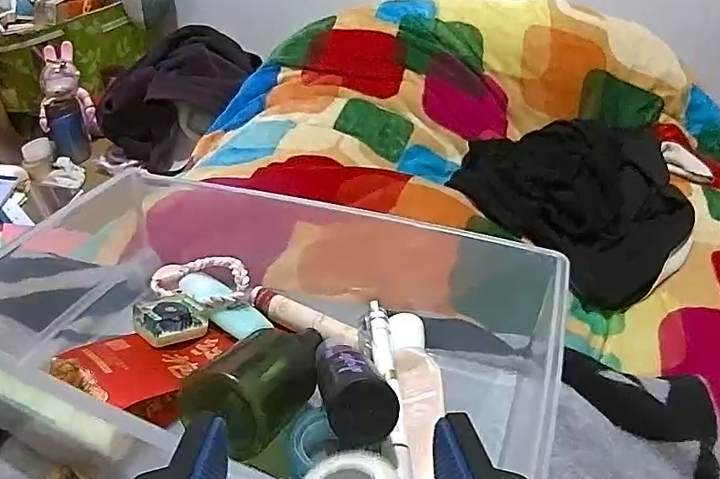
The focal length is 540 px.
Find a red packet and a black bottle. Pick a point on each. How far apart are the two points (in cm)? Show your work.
Red packet: pixel (145, 372), depth: about 24.4 cm
Black bottle: pixel (354, 388), depth: about 18.3 cm
Gap across the image: about 9.5 cm
Depth gap = 24.4 - 18.3 = 6.1 cm
Total distance = sqrt(gap across the image^2 + depth gap^2) = sqrt(9.5^2 + 6.1^2) = 11.3 cm
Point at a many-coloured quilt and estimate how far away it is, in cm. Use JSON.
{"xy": [509, 86], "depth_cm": 74.8}
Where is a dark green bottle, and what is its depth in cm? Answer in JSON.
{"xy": [248, 388], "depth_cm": 19.8}
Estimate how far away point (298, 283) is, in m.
0.302
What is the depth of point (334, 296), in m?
0.295
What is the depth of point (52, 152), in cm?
103.1
